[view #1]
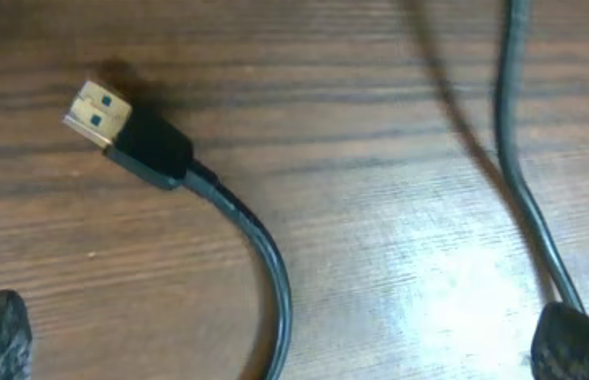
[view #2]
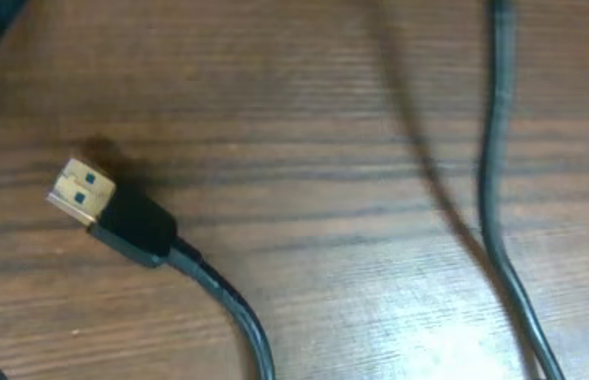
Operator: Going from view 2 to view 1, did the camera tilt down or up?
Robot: Down
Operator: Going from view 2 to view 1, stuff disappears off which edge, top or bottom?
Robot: Top
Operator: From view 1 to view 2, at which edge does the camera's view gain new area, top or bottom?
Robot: Top
